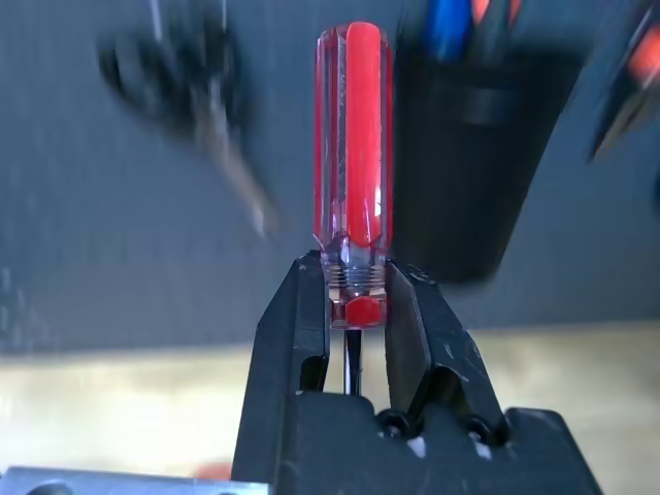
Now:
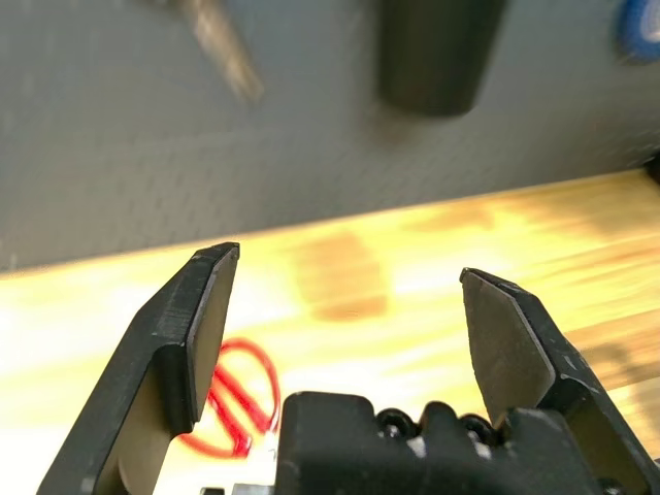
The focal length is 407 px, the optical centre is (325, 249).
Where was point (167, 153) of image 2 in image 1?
[188, 267]
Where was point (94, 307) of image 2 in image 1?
[95, 402]
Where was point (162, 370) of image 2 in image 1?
on the gripper
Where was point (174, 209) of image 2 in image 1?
[189, 317]
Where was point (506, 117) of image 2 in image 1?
[541, 262]
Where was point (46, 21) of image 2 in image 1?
[96, 153]
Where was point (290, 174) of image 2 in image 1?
hidden
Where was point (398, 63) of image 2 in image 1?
[410, 230]
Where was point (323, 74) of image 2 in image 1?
hidden
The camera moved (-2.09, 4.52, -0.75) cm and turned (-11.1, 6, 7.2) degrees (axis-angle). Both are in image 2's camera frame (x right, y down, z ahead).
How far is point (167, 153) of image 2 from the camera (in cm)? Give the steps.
In image 1: (188, 267)
Lens distortion: small
Corrected for the turn = (188, 267) rotated by (11.1, -6, -7.2) degrees = (136, 208)
Disparity in y = 208 - 153 = 55 px
Pixels from centre = 208 - 249 = -41 px
Depth = (focal length * move down - pixels from centre * move ahead) / disparity = (407 * 4.52 - (-41) * (-0.75)) / 55 = (1839.64 - 30.75) / 55 = 1808.89 / 55 = 32.9 cm
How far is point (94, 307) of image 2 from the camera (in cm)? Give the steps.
In image 1: (95, 402)
Lens distortion: small
Corrected for the turn = (95, 402) rotated by (11.1, -6, -7.2) degrees = (68, 354)
Disparity in y = 354 - 307 = 47 px
Pixels from centre = 354 - 249 = 105 px
Depth = (focal length * move down - pixels from centre * move ahead) / disparity = (407 * 4.52 - 105 * (-0.75)) / 47 = (1839.64 - (-78.75)) / 47 = 1918.39 / 47 = 40.8 cm
